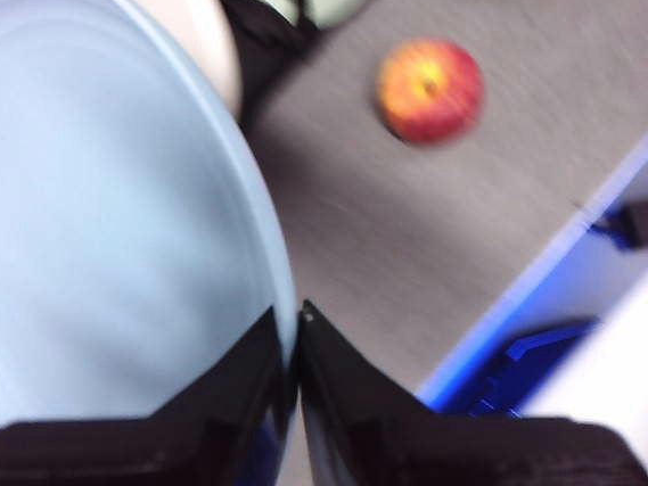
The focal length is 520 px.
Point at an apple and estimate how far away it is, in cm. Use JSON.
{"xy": [431, 91], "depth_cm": 36.3}
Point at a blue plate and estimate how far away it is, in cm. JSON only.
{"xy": [80, 202], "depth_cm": 17.2}
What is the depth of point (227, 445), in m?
0.067
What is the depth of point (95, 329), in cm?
18.4
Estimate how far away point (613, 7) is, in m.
0.408
